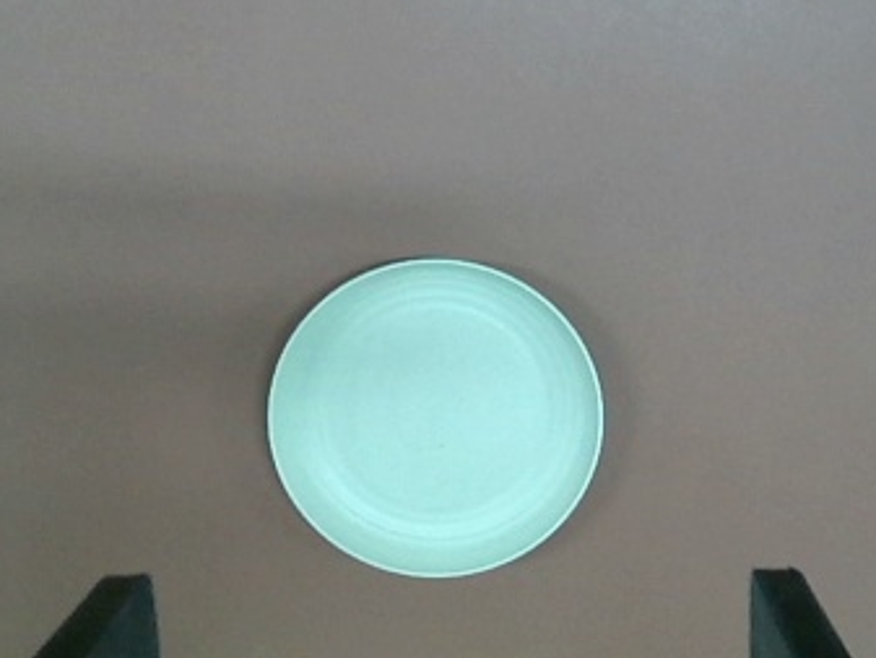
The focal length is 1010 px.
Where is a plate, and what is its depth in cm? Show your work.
Pixel: (438, 394)
Edge pixels: (269, 418), (601, 418)
Span in pixels = 601 - 269 = 332 px
True span ≈ 22.2 cm
Distance = focal length * true span / span in pixels = 1010 * 22.2 / 332 = 67.5 cm
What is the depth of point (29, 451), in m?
0.69
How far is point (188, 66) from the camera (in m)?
0.65
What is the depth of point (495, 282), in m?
0.67
